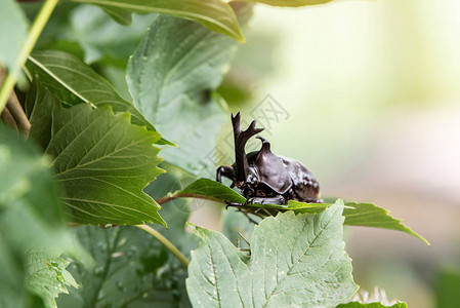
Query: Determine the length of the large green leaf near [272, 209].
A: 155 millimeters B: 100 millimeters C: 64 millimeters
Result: B
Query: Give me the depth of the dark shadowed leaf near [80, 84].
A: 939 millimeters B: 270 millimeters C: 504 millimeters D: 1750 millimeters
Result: B
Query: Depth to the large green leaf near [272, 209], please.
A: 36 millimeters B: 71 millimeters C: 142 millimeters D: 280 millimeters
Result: D
